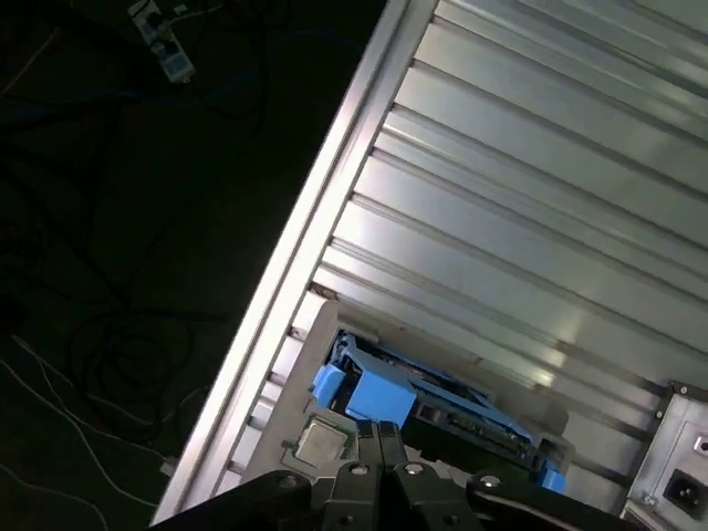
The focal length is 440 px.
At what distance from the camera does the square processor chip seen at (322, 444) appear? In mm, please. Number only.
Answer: 333
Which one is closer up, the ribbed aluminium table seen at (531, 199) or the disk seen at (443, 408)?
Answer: disk
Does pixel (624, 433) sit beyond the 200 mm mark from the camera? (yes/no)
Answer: Yes
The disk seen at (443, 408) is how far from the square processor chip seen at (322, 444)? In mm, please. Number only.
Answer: 162
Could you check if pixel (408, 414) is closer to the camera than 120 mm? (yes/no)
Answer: No
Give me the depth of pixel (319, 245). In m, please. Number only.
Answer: 0.353
